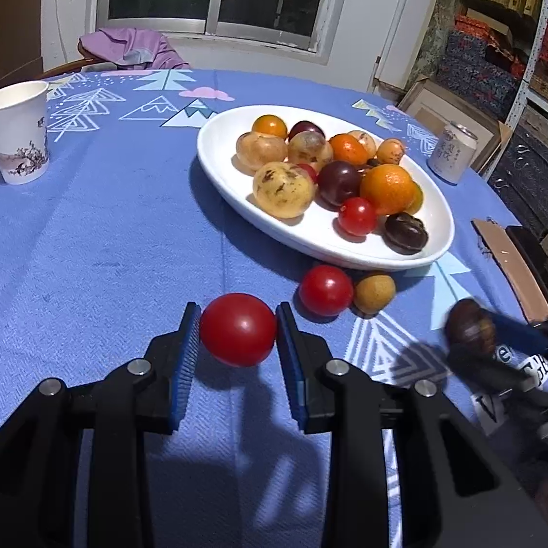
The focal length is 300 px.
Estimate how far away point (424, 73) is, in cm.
124.8
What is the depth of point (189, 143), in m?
0.310
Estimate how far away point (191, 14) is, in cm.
112.3
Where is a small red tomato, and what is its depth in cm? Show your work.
Location: (325, 290)
Endpoints: (318, 317), (334, 266)
Apparent size = sqrt((334 - 318)**2 + (317 - 266)**2) = 53 px
True size ~ 3.2 cm
Depth = focal length * true size / apparent size = 300 * 3.2 / 53 = 18.1 cm
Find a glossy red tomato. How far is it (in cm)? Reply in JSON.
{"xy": [238, 329], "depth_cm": 10.7}
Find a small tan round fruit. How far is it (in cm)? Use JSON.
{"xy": [374, 292], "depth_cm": 17.2}
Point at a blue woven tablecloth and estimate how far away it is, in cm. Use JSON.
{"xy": [48, 258], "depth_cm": 17.2}
